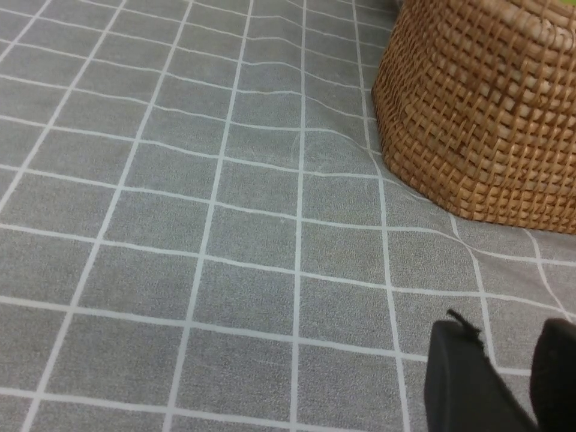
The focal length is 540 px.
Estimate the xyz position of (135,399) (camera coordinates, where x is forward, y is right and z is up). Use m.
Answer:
(0.207, -0.058, -0.070)

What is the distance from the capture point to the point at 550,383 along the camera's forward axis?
109 mm

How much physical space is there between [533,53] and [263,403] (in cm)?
20.3

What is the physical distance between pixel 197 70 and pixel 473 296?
23.6 centimetres

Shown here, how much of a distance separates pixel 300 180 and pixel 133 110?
0.363 ft

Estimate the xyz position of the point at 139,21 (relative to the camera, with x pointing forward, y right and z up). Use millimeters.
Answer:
(410, -111, 146)

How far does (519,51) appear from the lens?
0.263 m

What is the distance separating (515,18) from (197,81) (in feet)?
0.661

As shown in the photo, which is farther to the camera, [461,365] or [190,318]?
[190,318]

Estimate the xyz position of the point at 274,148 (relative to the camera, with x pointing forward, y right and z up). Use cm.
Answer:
(33.4, -0.8, 4.2)

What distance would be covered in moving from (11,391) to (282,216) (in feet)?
0.493

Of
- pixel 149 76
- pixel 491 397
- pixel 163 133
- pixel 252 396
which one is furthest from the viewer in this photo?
pixel 149 76

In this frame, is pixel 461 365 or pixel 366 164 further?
pixel 366 164

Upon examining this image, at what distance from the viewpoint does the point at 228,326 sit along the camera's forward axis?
238mm

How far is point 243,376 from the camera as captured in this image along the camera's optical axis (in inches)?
8.79

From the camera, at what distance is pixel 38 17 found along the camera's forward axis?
382 millimetres

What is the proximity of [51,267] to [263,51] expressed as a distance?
248 mm

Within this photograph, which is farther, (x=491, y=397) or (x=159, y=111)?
(x=159, y=111)

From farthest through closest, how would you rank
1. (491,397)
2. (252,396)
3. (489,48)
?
(489,48), (252,396), (491,397)

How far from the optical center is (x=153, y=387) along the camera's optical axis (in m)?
0.212

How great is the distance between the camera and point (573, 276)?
312 millimetres

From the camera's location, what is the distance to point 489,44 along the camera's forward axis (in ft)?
0.901

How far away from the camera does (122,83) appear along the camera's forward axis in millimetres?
349
